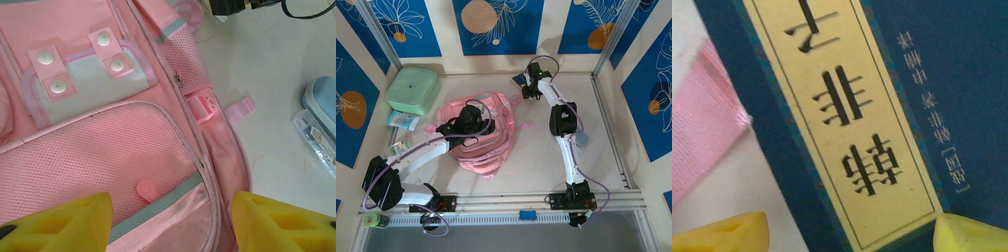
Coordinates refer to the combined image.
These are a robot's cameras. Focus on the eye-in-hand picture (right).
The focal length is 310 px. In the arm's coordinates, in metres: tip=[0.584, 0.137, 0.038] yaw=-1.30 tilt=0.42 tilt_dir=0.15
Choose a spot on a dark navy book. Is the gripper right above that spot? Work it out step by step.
Dark navy book: at (991, 48)
Spot straight below the gripper: (852, 227)
Error right in the image ≈ 0.042 m
Error up in the image ≈ 0.055 m
Image right, in the arm's axes = (cos(yaw), sin(yaw)) = (cos(-1.30), sin(-1.30)) = (0.267, -0.964)
Image up, in the arm's axes = (-sin(yaw), cos(yaw)) = (0.964, 0.267)
Move = error right × image right + error up × image up = 0.042 × (0.267, -0.964) + 0.055 × (0.964, 0.267) = (0.064, -0.026) m
Goal = tip + move = (0.584, 0.137) + (0.064, -0.026) = (0.648, 0.111) m
Distance to move = √(0.064² + (-0.026)²) = 0.069 m
Lined up (within 0.02 m)? 0.069 ≥ 0.02, so no
